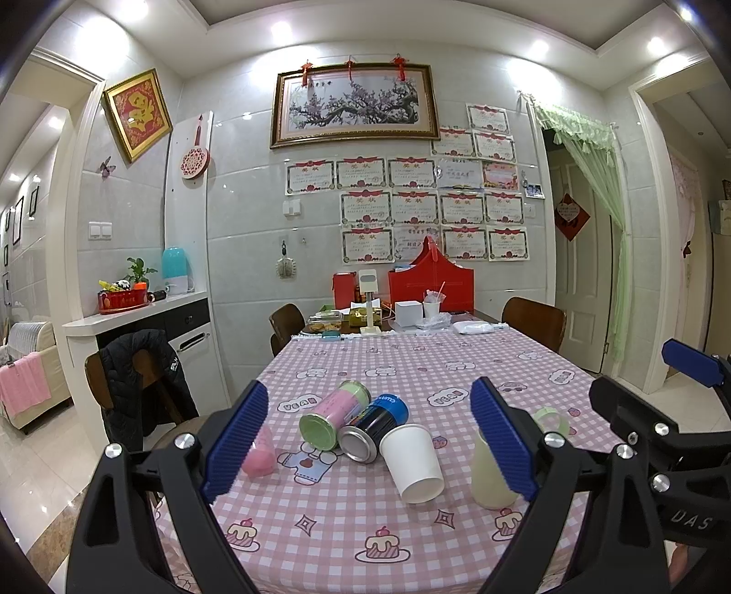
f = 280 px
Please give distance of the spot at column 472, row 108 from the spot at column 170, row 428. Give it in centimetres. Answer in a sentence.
The 3D distance between the spot at column 472, row 108 and the spot at column 170, row 428 comes to 238 centimeters.
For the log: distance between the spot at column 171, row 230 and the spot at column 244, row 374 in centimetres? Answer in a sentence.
As the crow flies, the spot at column 171, row 230 to the spot at column 244, row 374 is 106 centimeters.
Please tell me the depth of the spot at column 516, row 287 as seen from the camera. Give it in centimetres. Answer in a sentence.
Measured from the camera, the spot at column 516, row 287 is 153 centimeters away.
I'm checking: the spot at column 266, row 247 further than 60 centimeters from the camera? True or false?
True.
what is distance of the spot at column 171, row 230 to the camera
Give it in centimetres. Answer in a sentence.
By my estimate, the spot at column 171, row 230 is 145 centimeters from the camera.
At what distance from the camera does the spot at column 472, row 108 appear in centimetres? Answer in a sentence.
The distance from the camera to the spot at column 472, row 108 is 135 centimeters.
